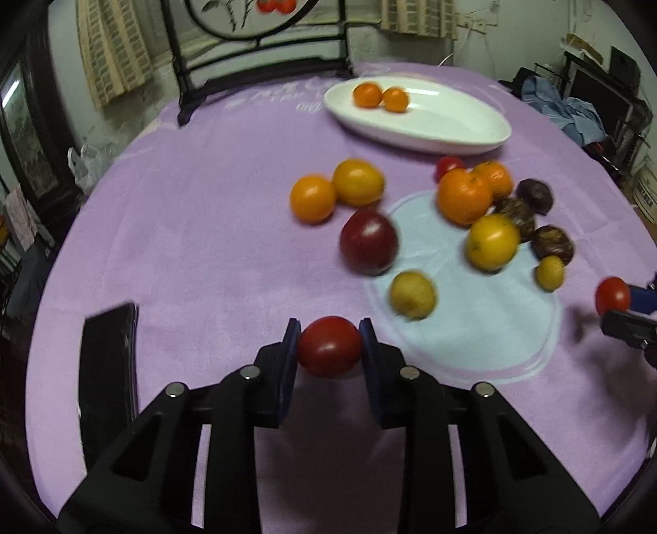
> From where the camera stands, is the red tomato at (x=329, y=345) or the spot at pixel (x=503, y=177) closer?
The red tomato at (x=329, y=345).
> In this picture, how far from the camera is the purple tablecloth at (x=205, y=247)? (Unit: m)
Around 0.18 m.
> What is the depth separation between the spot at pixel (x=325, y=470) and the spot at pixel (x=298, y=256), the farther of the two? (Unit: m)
Around 0.08 m.
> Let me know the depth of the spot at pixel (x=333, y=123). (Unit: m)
Around 0.29 m.
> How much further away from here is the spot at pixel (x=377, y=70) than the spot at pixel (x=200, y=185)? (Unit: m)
Around 0.22 m.
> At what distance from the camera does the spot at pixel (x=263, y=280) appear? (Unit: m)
Around 0.16 m.
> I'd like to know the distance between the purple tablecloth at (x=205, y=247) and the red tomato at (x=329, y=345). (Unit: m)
Around 0.13 m.
